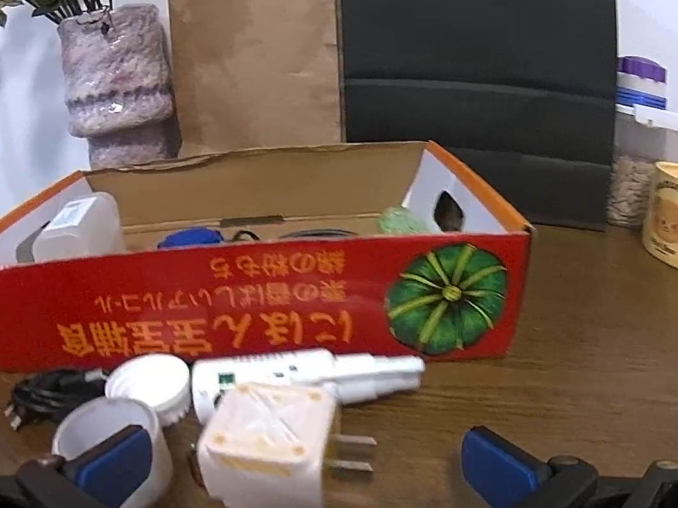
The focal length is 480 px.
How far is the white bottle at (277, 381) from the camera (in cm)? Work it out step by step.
True size ~ 9.8 cm
Endpoints: (192, 393), (424, 362)
Apparent size = sqrt((424 - 192)**2 + (393 - 362)**2) = 234 px
Depth = focal length * true size / apparent size = 480 * 9.8 / 234 = 20.1 cm
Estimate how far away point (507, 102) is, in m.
0.365
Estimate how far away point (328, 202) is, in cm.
42.3
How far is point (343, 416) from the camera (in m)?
0.208
